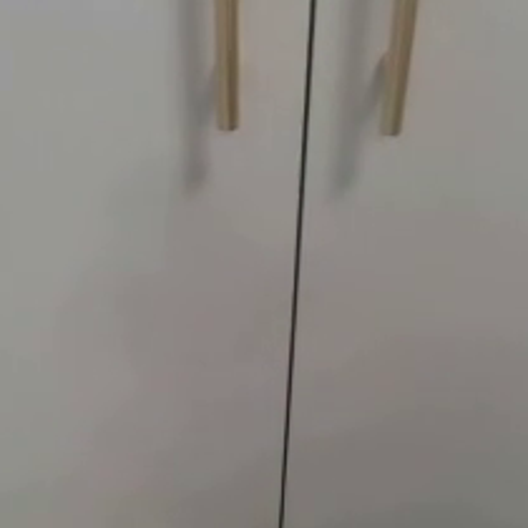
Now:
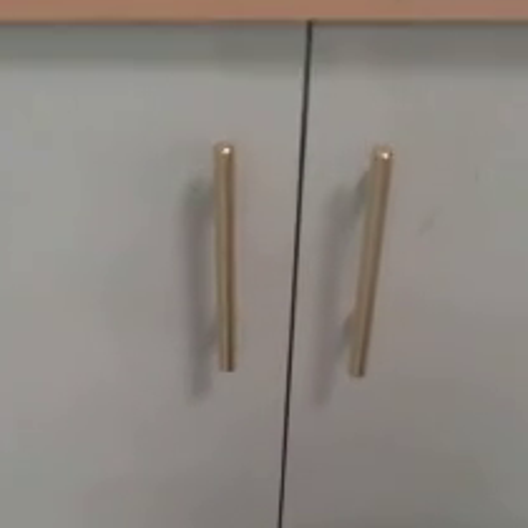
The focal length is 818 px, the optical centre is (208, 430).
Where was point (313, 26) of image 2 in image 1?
out of view
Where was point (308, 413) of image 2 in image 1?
[326, 212]
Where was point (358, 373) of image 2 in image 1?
[391, 133]
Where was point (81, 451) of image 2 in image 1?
[53, 272]
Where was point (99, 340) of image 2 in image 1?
[70, 106]
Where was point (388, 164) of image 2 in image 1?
out of view
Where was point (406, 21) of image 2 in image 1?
out of view
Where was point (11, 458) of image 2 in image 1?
out of view
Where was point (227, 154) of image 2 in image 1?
out of view
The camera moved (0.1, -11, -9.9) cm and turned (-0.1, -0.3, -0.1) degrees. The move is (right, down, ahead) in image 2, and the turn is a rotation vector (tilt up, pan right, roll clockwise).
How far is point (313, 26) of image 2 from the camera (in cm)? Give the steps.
In image 1: out of view, so can't triangulate
Depth by eye: about 37.6 cm
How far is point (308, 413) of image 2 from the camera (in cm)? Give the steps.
In image 1: (326, 212)
Lens distortion: small
Corrected for the turn = (326, 212) rotated by (0.1, 0.3, 0.1) degrees = (331, 211)
Shift in y = 211 - 413 = -202 px
Pixels from centre = 211 - 430 = -219 px
Depth = (focal length * move down - pixels from centre * move ahead) / shift = (818 * (-11) - (-219) * (-9.9)) / (-202) = (-8998 - 2168.1) / (-202) = -11166.1 / (-202) = 55.3 cm
